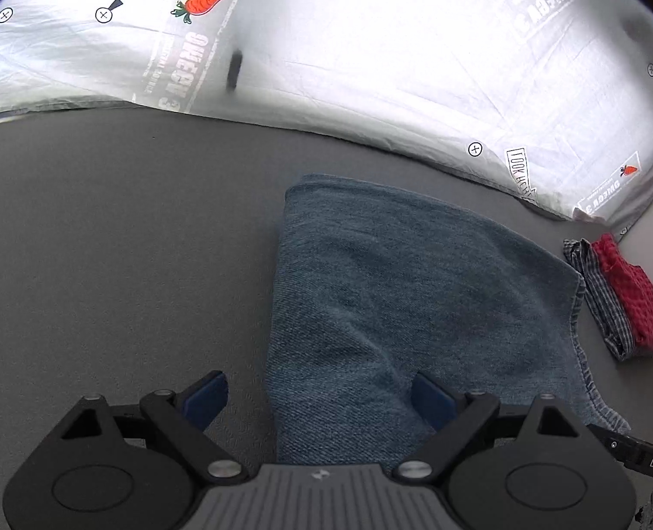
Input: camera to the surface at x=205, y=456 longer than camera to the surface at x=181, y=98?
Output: No.
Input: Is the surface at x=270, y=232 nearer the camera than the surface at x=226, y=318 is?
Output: No.
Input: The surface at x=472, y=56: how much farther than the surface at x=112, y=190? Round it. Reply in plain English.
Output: 9 cm behind.
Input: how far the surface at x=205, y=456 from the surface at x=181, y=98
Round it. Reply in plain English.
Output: Estimated: 43 cm.
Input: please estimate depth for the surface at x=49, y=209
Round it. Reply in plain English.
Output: That's 21 cm.
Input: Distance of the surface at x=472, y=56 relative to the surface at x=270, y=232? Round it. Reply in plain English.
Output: About 36 cm.
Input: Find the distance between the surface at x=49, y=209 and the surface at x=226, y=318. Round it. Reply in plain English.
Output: It comes to 21 cm.
